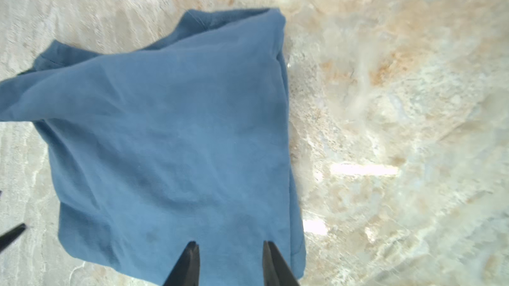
The axial distance from the jaws to the blue cloth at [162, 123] is 9 centimeters.
In the plane normal to the approach direction, the tool must move to align with the blue cloth by 6 centimeters to the left and 2 centimeters up.
